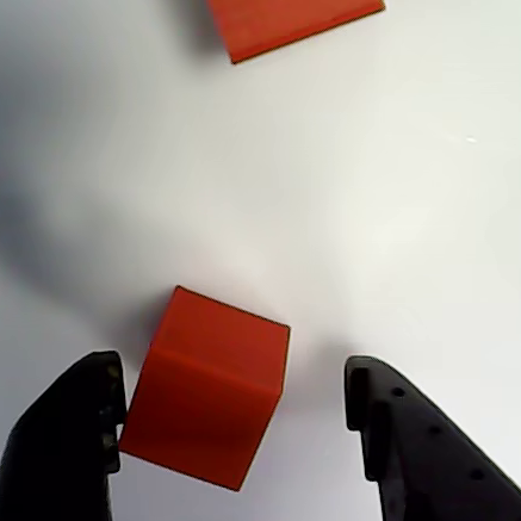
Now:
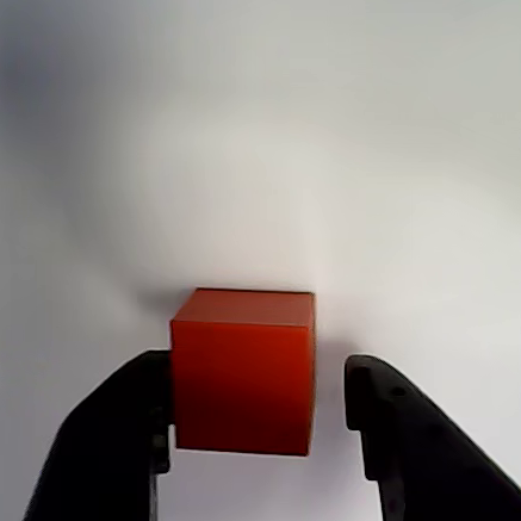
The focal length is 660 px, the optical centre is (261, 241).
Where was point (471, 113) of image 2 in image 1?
out of view
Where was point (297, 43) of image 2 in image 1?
out of view
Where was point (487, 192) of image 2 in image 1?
out of view
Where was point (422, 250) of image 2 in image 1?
out of view
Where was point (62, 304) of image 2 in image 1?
out of view
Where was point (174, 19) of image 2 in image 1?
out of view
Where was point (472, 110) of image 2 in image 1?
out of view
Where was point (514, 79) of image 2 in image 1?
out of view
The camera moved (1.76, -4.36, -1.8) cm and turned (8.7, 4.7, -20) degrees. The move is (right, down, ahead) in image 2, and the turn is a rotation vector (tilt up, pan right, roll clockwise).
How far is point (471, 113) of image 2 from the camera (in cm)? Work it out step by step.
Match in image 1: out of view, so can't triangulate
Depth by eye ≈ 9.8 cm
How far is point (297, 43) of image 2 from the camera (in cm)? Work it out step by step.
Match in image 1: out of view, so can't triangulate
Depth by eye ≈ 10.0 cm
